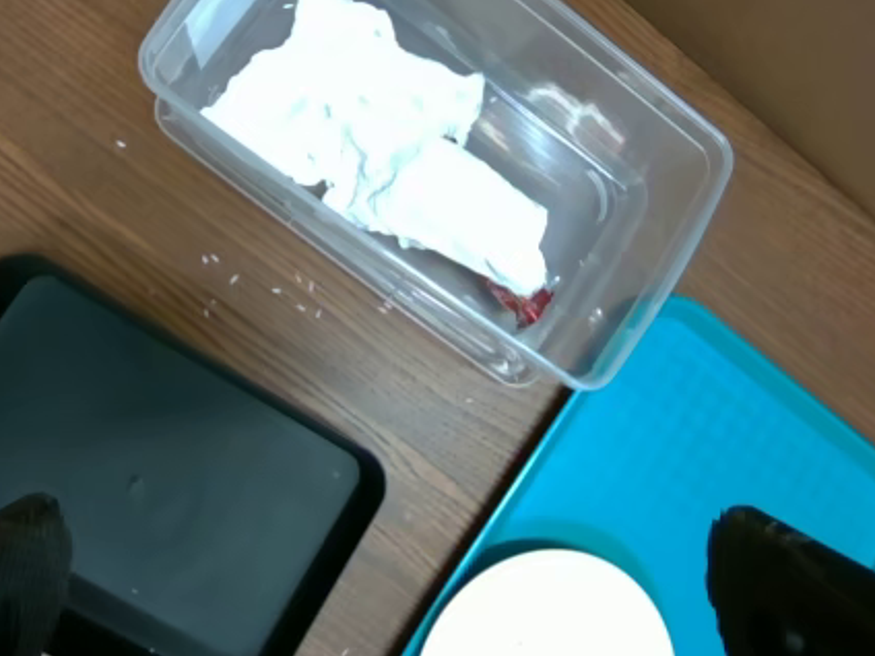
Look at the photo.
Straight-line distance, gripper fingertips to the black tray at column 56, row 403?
Roughly 382mm
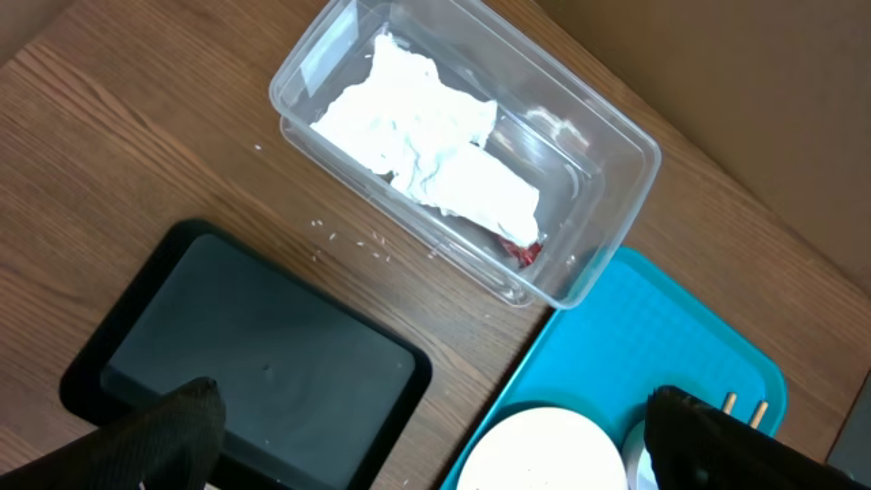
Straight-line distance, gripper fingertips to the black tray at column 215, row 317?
Roughly 384mm
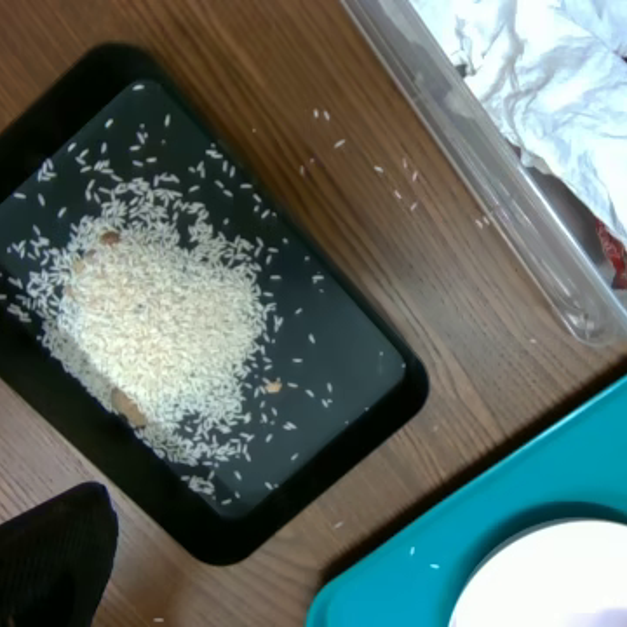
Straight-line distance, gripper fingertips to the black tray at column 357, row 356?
Roughly 278mm
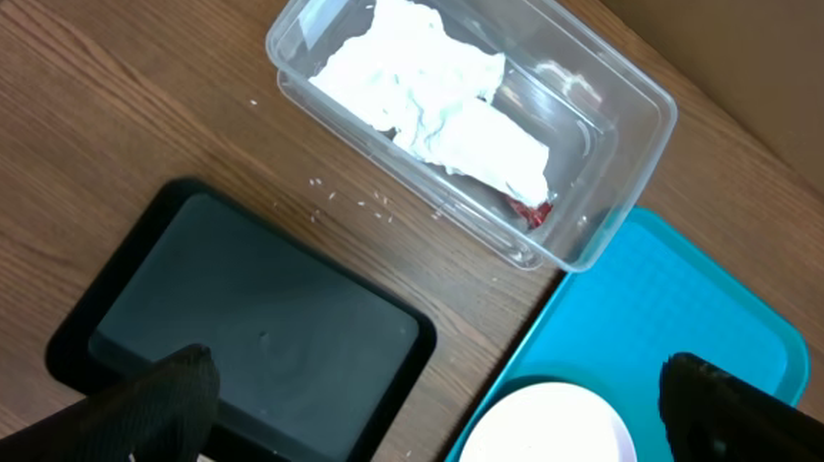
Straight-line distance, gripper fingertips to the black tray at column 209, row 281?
Roughly 382mm
